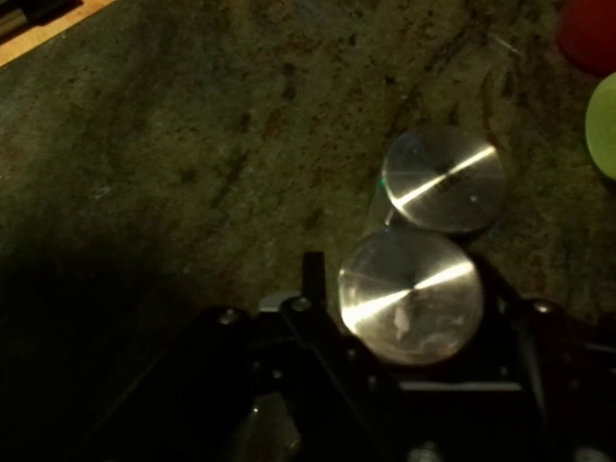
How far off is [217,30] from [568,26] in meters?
0.220

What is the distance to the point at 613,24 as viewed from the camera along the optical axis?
0.269 m

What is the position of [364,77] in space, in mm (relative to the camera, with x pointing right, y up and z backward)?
(35, 95, -291)

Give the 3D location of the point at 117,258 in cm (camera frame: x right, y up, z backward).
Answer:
(-9.7, -1.4, -24.0)

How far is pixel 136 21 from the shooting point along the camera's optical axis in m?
0.304

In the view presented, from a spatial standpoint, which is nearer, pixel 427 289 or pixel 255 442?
pixel 427 289

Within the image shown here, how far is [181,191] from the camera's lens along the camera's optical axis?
0.840 ft

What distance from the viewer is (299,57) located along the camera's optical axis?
296 millimetres

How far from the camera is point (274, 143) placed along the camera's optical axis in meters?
0.270

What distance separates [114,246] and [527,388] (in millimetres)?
208

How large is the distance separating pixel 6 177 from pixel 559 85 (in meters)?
0.329

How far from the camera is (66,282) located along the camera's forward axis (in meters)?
0.234

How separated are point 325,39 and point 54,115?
0.170 meters

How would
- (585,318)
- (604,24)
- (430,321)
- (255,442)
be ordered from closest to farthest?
(430,321) → (255,442) → (585,318) → (604,24)

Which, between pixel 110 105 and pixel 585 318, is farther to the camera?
pixel 110 105

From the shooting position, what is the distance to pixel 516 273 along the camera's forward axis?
244mm

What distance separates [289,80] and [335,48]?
39 millimetres

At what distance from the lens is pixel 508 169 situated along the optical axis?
0.269m

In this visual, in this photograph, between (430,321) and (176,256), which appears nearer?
(430,321)

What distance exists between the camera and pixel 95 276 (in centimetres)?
23.6

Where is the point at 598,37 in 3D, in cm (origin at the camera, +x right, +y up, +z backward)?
(17.1, 11.4, -27.9)

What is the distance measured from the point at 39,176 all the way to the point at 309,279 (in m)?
0.192

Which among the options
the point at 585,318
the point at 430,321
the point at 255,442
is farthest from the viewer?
the point at 585,318
